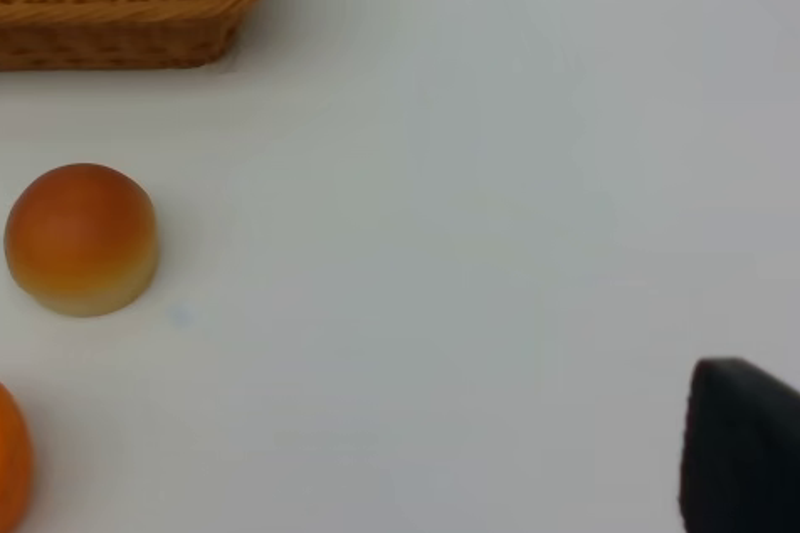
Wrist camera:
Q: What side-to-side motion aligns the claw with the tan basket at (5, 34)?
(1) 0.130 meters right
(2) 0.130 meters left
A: (2)
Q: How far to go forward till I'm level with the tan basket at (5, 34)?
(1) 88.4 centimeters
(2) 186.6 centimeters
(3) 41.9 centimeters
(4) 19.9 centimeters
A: (3)
